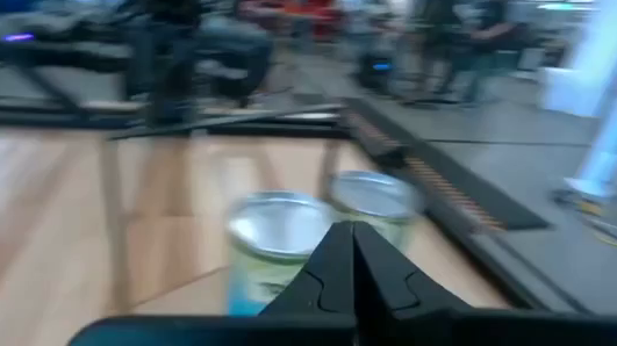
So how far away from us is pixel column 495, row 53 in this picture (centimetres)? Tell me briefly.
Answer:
Pixel column 495, row 53 appears at a camera distance of 461.4 cm.
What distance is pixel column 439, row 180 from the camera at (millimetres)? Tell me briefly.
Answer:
From the viewpoint of this photo, pixel column 439, row 180 is 2985 mm away.
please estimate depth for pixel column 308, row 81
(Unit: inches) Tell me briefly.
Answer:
In camera coordinates, pixel column 308, row 81 has a depth of 195.7 in.
